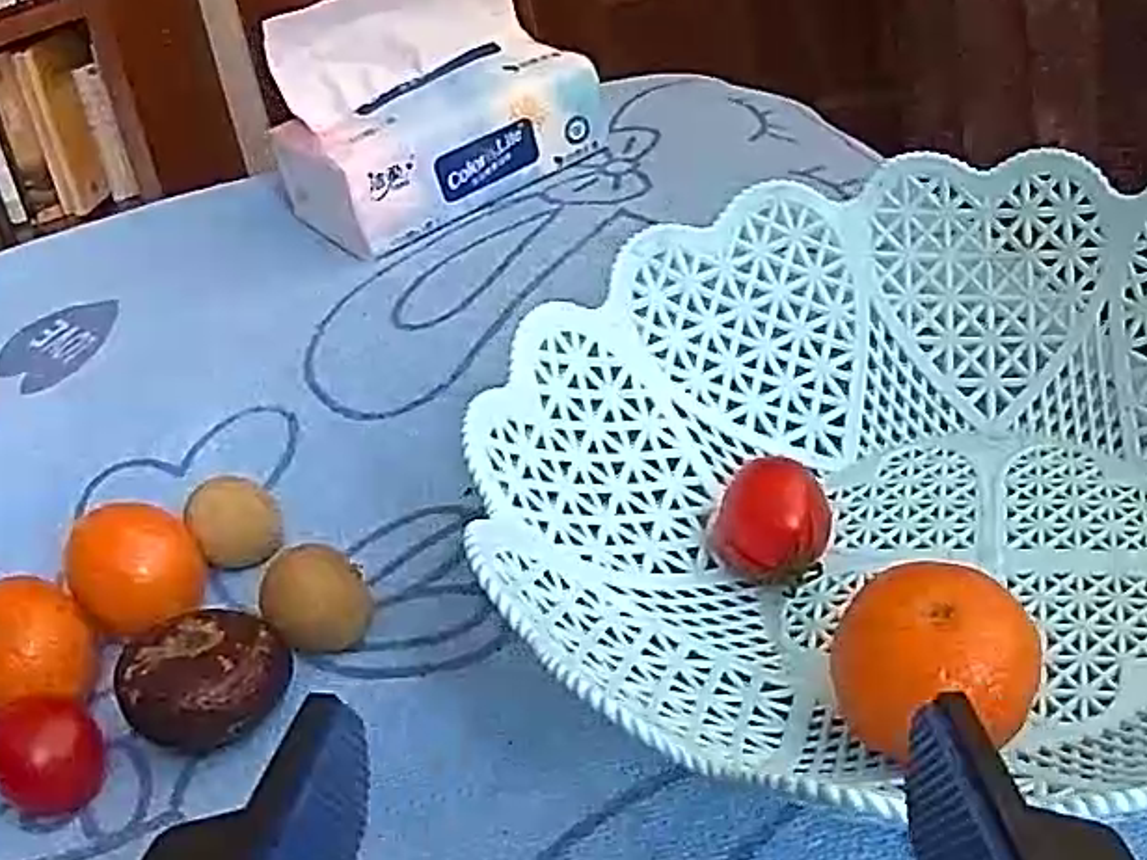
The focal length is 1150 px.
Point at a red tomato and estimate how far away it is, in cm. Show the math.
Location: (771, 516)
Opposite edges: (770, 455), (770, 581)
Apparent span = 581 - 455 = 126 px
Physical span: about 2.8 cm
Depth = focal length * physical span / apparent span = 1150 * 2.8 / 126 = 25.6 cm
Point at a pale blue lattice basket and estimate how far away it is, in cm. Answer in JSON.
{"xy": [1013, 196], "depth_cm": 30.2}
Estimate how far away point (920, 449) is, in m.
0.29
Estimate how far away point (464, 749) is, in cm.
23.6
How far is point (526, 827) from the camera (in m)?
0.21
